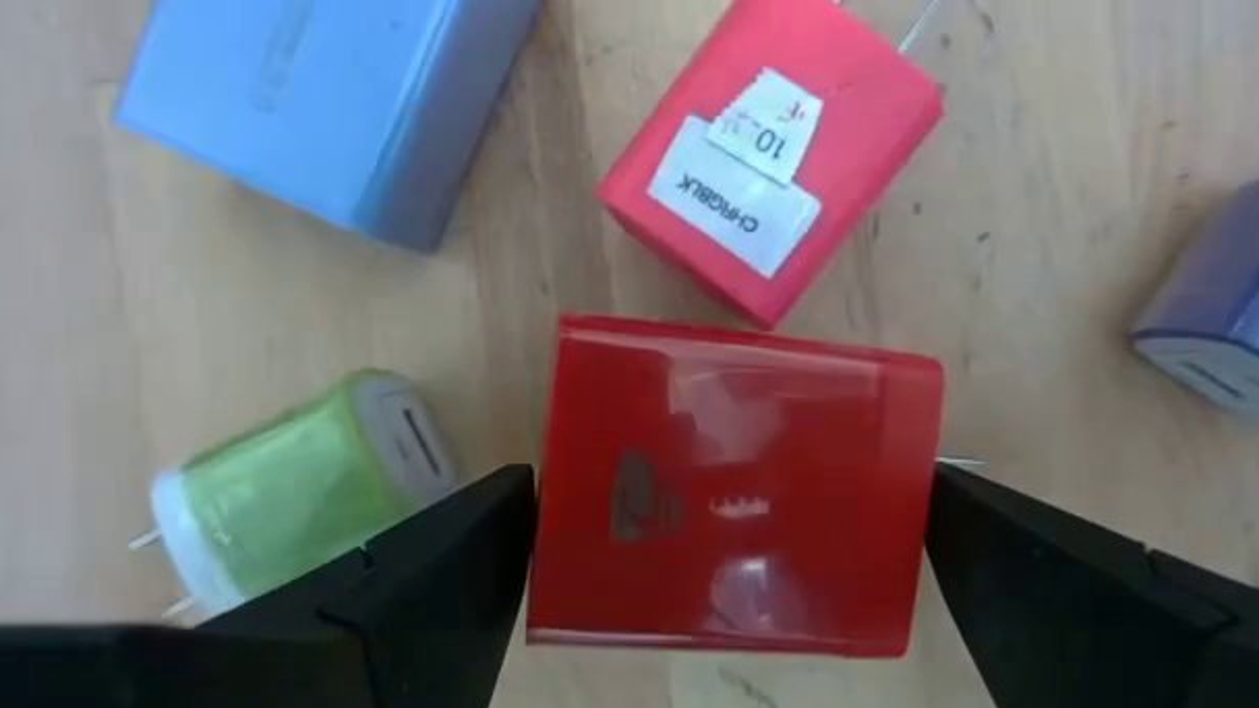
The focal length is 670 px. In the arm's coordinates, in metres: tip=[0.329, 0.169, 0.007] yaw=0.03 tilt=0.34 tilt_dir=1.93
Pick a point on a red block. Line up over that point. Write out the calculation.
Red block: at (723, 491)
Going straight down, the gripper lands at: (726, 490)
Gap right in the picture ≈ 0.000 m
Gap up in the picture ≈ 0.004 m
Picture right, in the arm's axes = (cos(yaw), sin(yaw)) = (cos(0.03), sin(0.03)) = (1.000, 0.030)
Picture up, in the arm's axes = (-sin(yaw), cos(yaw)) = (-0.030, 1.000)
Move = gap right × picture right + gap up × picture up = 0.000 × (1.000, 0.030) + 0.004 × (-0.030, 1.000) = (0.000, 0.004) m
Goal = tip + move = (0.329, 0.169) + (0.000, 0.004) = (0.329, 0.173) m
Distance to move = √(0.000² + 0.004²) = 0.004 m
Lined up already (within 0.02 m)? 0.004 < 0.02, so yes
